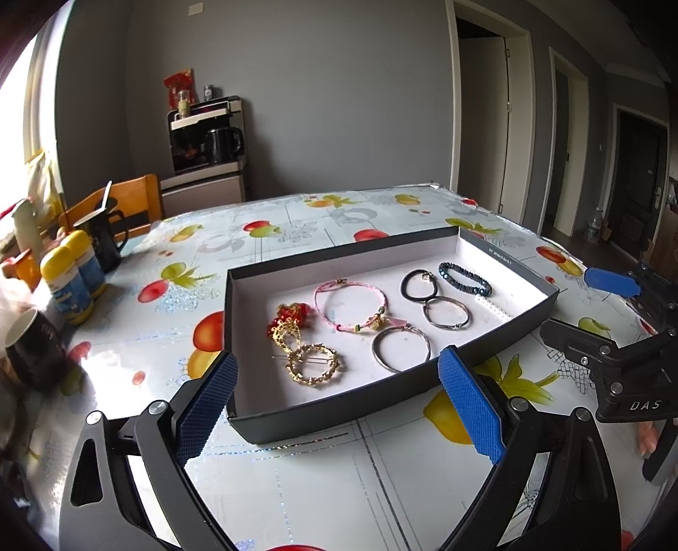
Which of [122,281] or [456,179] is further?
[456,179]

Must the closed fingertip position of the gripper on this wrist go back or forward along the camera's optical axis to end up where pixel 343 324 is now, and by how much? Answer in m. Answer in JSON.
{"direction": "forward", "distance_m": 0.102}

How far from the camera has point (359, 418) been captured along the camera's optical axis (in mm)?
157

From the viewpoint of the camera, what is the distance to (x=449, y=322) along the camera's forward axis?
0.737 feet

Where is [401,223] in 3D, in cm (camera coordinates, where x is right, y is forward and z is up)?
(10.8, 44.0, 10.0)

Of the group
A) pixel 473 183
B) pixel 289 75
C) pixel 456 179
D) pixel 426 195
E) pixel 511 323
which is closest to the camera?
pixel 511 323

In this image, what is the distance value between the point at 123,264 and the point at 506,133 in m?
2.638

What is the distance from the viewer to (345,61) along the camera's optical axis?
1045 mm

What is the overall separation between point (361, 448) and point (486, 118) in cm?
247.3

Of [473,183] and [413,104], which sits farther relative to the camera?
[473,183]

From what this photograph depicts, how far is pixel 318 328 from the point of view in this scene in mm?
229

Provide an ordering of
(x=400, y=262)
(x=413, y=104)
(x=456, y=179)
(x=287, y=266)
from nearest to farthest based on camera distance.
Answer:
(x=287, y=266)
(x=400, y=262)
(x=413, y=104)
(x=456, y=179)

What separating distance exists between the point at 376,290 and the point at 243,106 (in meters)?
1.326

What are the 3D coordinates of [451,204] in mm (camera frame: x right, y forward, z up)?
(256, 539, 174)

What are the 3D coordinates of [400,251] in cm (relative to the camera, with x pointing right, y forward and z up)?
(7.3, 30.7, 3.5)

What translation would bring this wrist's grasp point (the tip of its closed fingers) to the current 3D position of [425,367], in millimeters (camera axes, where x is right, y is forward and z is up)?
(52, 14, -17)

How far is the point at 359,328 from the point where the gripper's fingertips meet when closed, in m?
0.087

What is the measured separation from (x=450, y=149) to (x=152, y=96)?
184.0 centimetres

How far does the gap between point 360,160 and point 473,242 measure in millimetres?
1257

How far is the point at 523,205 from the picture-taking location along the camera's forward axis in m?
1.837

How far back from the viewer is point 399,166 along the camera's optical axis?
4.769 feet

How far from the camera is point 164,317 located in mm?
249

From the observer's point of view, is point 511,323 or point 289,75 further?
point 289,75

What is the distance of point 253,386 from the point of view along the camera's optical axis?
177 millimetres

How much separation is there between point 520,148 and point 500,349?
93.16 inches

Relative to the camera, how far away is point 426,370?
147 mm

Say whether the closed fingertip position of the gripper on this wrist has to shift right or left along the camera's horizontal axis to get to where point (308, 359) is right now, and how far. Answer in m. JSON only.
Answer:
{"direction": "left", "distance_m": 0.024}
